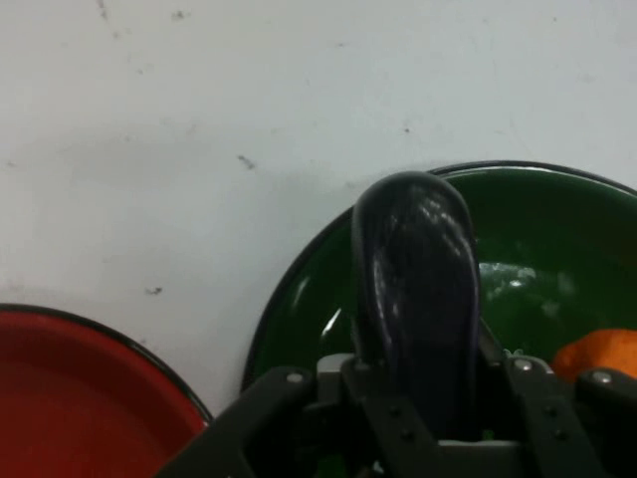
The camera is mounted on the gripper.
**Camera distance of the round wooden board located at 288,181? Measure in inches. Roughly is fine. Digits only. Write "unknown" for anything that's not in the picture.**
unknown

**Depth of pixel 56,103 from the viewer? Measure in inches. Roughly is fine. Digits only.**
13

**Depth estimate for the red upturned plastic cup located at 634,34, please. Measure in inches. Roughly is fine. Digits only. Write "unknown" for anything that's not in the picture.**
unknown

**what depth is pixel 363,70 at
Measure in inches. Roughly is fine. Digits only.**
13

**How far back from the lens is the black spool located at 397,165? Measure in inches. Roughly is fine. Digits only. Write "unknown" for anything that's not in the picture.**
unknown

